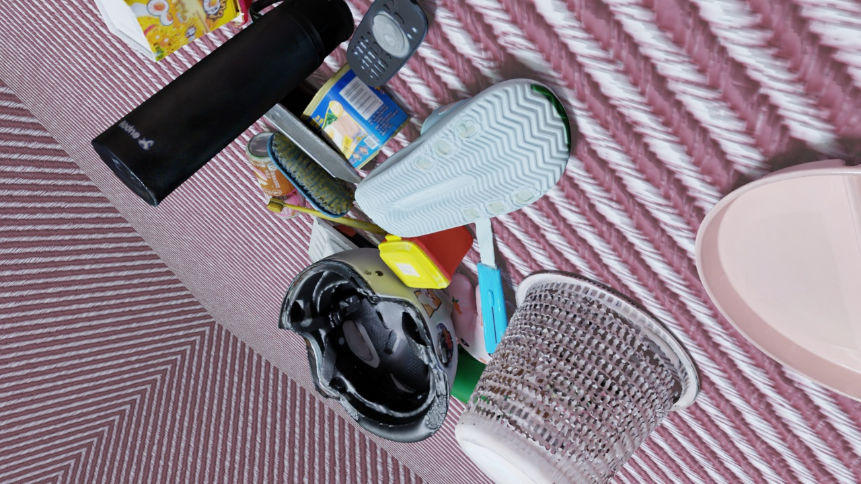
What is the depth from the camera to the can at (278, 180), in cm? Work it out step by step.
Edges: (254, 135), (294, 217)
Real size parallel to the image plane: about 13.6 cm
Apparent size = sqrt((294 - 254)^2 + (217 - 135)^2) = 91 px
Focal length: about 620 px
Depth = focal length * real size / apparent size = 620 * 13.6 / 91 = 92.7 cm
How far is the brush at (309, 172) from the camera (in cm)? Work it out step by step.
Edges: (267, 144), (352, 207)
Real size parallel to the image plane: about 14.3 cm
Apparent size = sqrt((352 - 267)^2 + (207 - 144)^2) = 106 px
Depth = focal length * real size / apparent size = 620 * 14.3 / 106 = 83.6 cm
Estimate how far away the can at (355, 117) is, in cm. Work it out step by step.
Edges: (322, 85), (385, 143)
Real size parallel to the image plane: about 8.9 cm
Apparent size = sqrt((385 - 322)^2 + (143 - 85)^2) = 86 px
Depth = focal length * real size / apparent size = 620 * 8.9 / 86 = 64.2 cm
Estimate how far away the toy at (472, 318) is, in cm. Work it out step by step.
Edges: (461, 273), (474, 359)
Real size parallel to the image plane: about 11.8 cm
Apparent size = sqrt((474 - 461)^2 + (359 - 273)^2) = 87 px
Depth = focal length * real size / apparent size = 620 * 11.8 / 87 = 84.1 cm
